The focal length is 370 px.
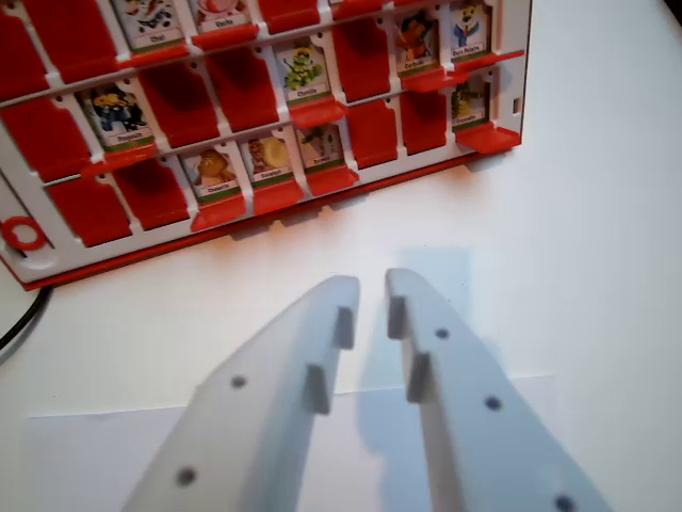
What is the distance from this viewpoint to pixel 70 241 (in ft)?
0.655

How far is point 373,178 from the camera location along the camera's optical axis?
22.6cm

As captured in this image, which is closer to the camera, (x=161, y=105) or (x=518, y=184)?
(x=161, y=105)

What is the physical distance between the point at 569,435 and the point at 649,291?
102 millimetres

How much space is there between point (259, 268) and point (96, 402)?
0.114 metres

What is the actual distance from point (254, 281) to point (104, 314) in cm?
8.7

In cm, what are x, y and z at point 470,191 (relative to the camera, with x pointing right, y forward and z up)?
(8.2, 24.1, 3.5)

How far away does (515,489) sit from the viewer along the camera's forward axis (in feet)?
0.157

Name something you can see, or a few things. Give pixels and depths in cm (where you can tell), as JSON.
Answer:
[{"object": "blue outfit", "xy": [464, 34], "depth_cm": 20.4}, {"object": "game board", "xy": [256, 117], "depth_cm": 19.2}, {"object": "pale sheet", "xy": [107, 448], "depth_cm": 19.8}, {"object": "dark cable", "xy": [23, 318]}, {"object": "orange-figured card", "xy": [416, 41], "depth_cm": 20.0}, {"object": "smooth white table", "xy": [597, 213], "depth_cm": 24.0}]

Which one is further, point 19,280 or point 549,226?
point 549,226

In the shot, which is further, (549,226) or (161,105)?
(549,226)

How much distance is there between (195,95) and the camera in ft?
0.593

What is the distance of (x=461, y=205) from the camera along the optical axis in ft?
0.784

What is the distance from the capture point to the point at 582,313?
0.737 ft

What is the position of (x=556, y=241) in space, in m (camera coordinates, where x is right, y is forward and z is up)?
(0.134, 0.235, 0.002)

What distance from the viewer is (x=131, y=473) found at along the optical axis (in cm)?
19.5

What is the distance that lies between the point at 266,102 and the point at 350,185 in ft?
0.196

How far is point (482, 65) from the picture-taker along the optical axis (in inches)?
8.08
